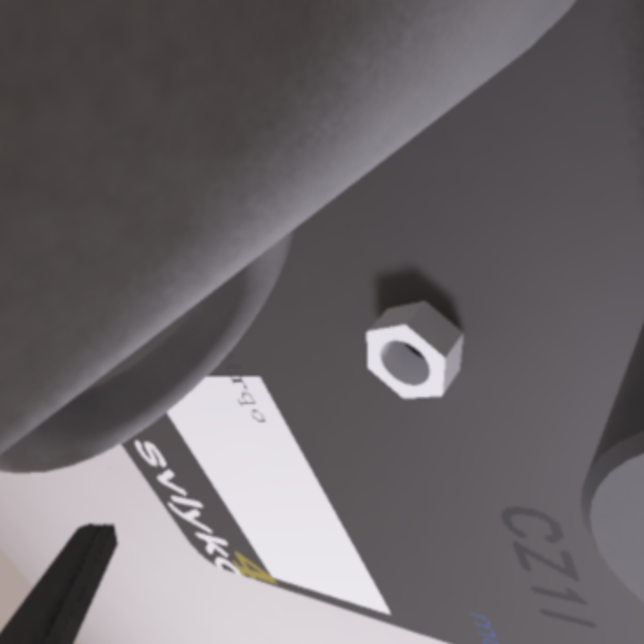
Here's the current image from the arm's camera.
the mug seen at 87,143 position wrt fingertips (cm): 1.8 left; 7.1 up; 5.5 back
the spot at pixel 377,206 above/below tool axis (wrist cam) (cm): 4.2 up
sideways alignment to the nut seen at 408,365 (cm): 0.7 right
